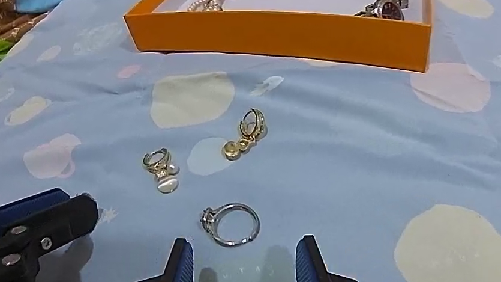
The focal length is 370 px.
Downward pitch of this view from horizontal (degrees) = 46
